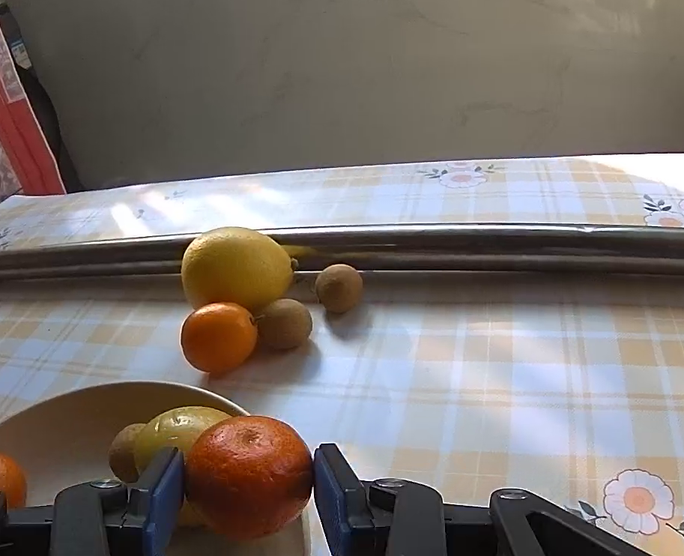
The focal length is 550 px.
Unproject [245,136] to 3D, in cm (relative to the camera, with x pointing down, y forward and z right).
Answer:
(-41.3, 157.0, -26.9)

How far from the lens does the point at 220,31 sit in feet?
4.622

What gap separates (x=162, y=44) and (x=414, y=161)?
78.3 cm

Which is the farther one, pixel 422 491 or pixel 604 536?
pixel 422 491

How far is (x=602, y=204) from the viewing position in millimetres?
379

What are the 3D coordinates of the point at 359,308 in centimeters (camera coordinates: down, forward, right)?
(1.7, 32.2, 1.0)

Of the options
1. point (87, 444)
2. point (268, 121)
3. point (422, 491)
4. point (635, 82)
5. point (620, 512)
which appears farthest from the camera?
point (268, 121)

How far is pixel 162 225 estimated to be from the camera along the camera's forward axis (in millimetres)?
469

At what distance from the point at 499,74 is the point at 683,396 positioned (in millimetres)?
1251

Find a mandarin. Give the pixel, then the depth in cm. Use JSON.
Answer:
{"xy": [250, 475], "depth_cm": 12.5}

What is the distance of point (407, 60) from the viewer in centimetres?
135.1

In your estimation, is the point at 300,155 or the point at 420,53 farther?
the point at 300,155

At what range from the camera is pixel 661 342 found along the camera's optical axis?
0.835 feet

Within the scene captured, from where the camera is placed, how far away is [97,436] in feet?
0.810

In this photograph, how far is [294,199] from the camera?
0.465 m

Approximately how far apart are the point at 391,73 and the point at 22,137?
35.38 inches

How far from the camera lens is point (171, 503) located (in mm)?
107

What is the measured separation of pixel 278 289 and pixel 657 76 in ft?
4.372
